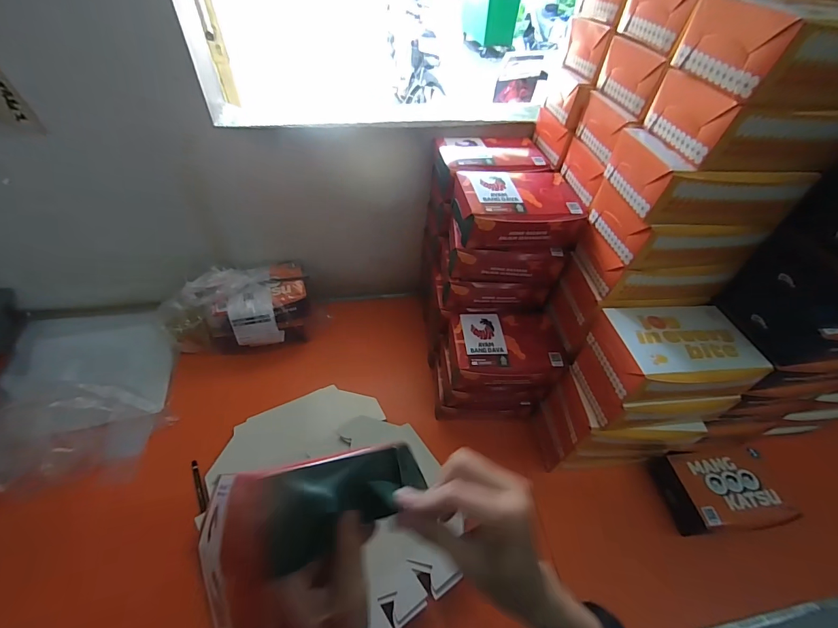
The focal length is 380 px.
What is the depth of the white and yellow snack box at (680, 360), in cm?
49.8
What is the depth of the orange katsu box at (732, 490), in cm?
62.4
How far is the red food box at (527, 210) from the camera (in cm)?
57.9
